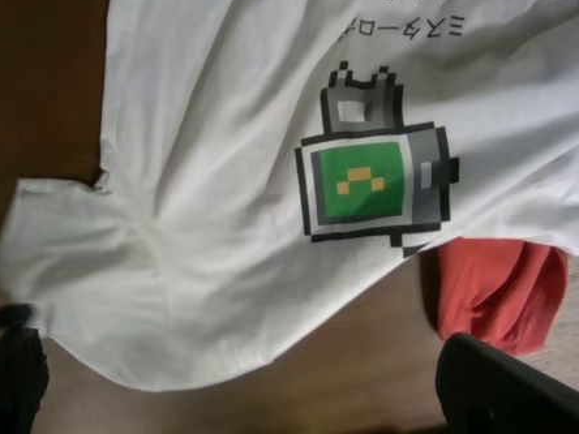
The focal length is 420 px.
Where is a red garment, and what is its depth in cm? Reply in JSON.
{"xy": [504, 275], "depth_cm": 33.9}
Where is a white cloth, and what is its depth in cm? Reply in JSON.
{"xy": [171, 271], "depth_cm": 38.2}
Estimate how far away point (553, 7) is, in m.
0.290
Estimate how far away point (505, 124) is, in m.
0.297
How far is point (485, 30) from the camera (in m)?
0.300
